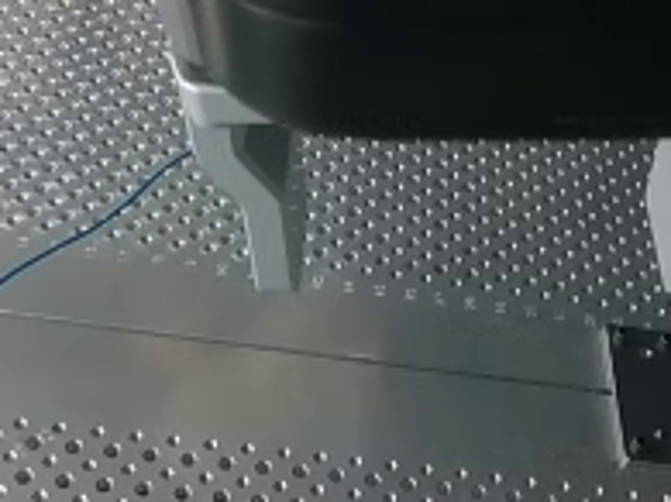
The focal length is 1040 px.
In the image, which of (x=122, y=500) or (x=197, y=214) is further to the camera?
(x=197, y=214)

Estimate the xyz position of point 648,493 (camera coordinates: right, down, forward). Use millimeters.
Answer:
(180, 139, 594)

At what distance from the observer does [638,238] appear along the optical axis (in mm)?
728

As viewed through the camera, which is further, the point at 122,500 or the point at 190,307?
the point at 190,307

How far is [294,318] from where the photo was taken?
640 millimetres

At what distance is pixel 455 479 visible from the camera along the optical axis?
0.583 meters

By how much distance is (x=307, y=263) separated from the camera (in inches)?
26.40

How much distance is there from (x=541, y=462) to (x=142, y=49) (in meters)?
0.420

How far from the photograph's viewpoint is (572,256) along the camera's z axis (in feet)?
2.325

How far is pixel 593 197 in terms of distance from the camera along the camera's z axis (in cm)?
75.2

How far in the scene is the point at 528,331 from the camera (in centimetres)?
66.0

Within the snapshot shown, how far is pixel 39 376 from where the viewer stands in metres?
0.589

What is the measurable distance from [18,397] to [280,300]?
0.525 feet

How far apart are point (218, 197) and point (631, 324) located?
28.4 cm

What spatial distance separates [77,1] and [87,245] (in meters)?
0.246

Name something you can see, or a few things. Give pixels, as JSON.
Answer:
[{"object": "blue cable", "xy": [5, 280]}]

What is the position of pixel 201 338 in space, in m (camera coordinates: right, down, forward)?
(-0.078, 0.051, 0.621)

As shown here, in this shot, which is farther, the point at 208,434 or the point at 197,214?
the point at 197,214
